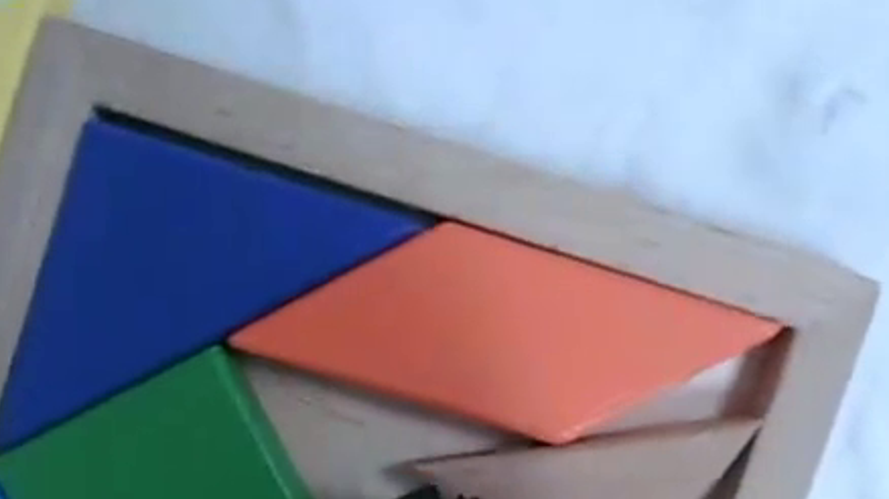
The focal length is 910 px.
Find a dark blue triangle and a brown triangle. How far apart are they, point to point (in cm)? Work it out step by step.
Dark blue triangle: at (185, 240), depth ≈ 12.6 cm
Brown triangle: at (613, 497), depth ≈ 13.3 cm
Offset across the image ≈ 7.0 cm
Depth offset = 13.3 − 12.6 = 0.7 cm
Total distance = √(offset across the image² + depth offset²) = √(7.0² + 0.7²) = 7.0 cm
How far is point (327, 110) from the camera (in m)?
0.13
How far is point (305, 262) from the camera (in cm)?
12.6
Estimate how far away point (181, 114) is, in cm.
12.5
